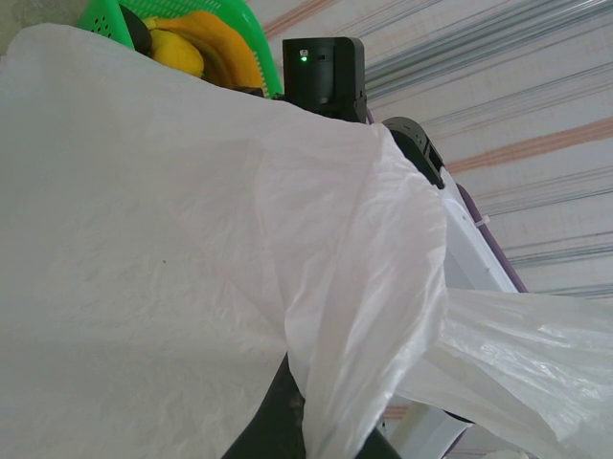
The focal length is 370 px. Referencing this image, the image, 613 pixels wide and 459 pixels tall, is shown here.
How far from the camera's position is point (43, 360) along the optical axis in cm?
20.1

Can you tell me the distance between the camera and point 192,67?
41.7cm

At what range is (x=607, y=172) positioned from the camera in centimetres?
69.2

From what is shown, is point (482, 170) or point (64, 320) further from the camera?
point (482, 170)

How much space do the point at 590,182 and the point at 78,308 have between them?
0.848m

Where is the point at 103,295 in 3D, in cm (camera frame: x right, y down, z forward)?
(-11.1, 3.8, 20.7)

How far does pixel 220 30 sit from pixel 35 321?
0.351 metres

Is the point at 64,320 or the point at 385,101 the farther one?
the point at 385,101

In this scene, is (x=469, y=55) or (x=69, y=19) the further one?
(x=469, y=55)

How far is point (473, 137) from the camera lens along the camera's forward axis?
80.2 cm

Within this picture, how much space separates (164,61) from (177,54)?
17 mm

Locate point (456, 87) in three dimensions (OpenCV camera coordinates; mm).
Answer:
(340, -309, 820)

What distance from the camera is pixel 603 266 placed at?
27.17 inches

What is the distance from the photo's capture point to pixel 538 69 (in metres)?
0.747

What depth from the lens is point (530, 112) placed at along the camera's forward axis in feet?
2.472

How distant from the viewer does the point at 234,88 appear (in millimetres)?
451

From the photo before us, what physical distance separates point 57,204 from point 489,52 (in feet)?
2.839

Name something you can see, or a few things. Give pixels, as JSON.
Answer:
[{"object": "white film", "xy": [172, 239]}]
